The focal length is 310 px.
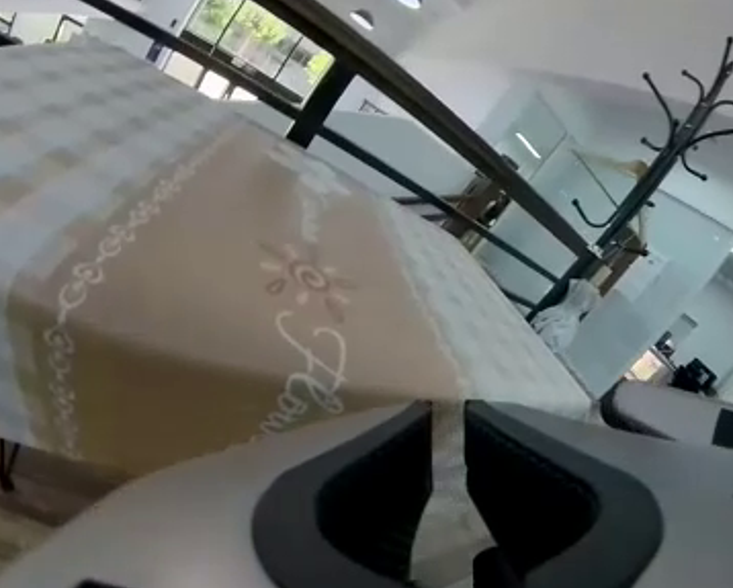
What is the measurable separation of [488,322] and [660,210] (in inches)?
133.99

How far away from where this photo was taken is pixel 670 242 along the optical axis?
2.098 metres

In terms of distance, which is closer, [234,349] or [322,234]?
[234,349]

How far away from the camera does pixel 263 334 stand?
8.51 inches

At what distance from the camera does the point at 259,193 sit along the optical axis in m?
0.364

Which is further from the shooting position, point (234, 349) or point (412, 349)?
point (412, 349)

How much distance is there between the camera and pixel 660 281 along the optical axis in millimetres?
2180

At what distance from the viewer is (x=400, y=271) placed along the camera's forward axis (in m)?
0.429

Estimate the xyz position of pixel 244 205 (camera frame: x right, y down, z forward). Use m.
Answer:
(-0.133, -0.091, 0.328)

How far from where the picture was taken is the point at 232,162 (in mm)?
381

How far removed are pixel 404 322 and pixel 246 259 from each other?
165mm

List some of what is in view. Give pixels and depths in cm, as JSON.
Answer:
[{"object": "tablecloth", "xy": [211, 267], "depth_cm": 23.5}, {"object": "coat rack", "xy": [684, 130], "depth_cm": 45.3}]

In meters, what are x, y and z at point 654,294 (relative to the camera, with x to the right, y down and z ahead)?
(2.812, 0.083, 2.229)

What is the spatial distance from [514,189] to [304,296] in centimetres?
87.6

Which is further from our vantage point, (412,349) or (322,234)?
(322,234)

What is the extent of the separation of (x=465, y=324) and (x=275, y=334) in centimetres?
27.3

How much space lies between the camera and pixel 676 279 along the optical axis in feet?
6.678

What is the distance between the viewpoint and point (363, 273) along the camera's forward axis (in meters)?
0.364
